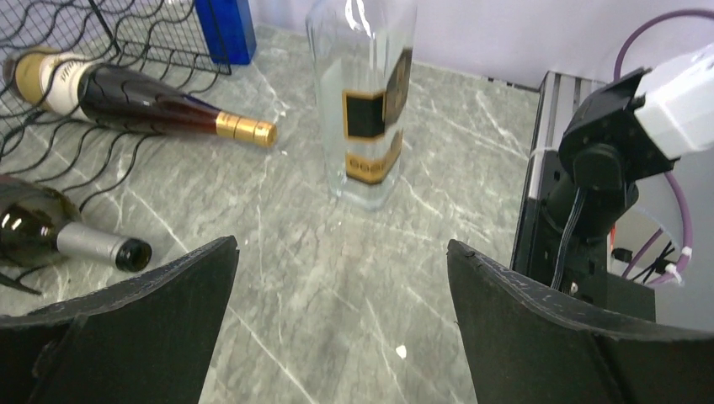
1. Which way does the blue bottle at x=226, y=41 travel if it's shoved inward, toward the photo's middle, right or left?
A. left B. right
B. right
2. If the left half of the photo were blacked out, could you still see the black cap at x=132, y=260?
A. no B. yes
A. no
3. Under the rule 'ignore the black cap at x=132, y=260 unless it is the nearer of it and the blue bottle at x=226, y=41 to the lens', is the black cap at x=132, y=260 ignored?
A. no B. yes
A. no
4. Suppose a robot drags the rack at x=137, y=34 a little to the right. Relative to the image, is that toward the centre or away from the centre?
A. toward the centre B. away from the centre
A. toward the centre
